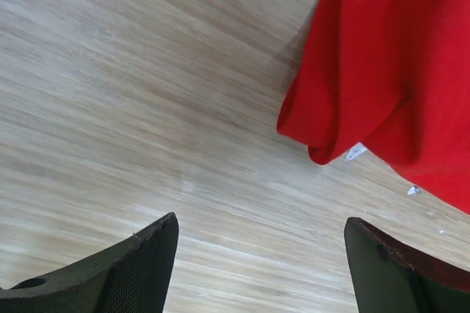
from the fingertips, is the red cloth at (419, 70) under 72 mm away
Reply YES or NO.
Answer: NO.
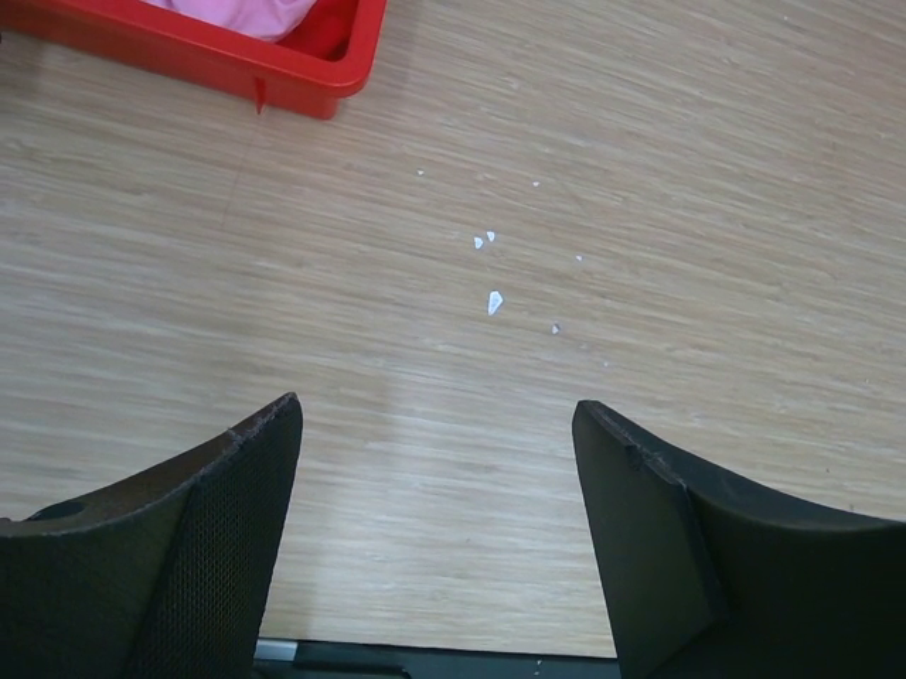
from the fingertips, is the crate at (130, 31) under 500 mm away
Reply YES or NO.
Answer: YES.
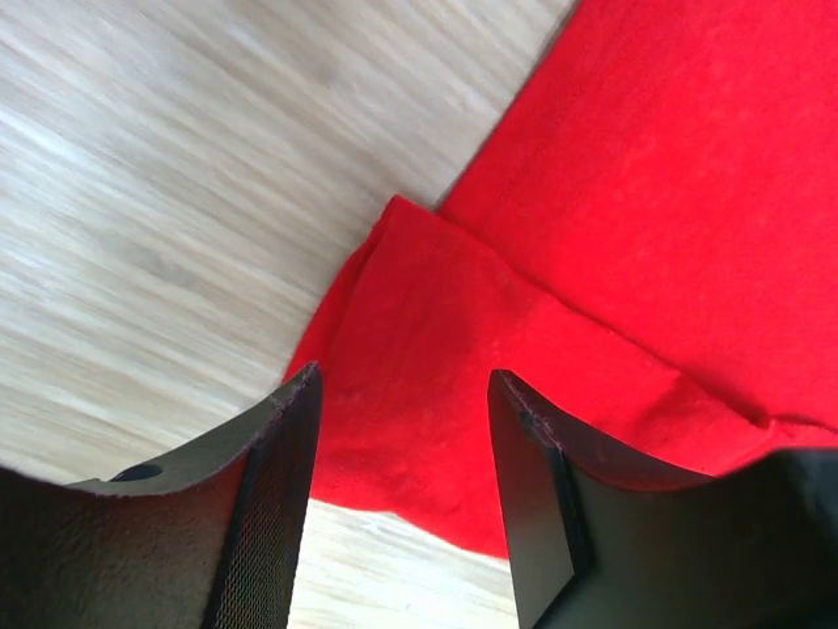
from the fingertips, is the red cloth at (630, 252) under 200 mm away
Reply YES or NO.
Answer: YES.
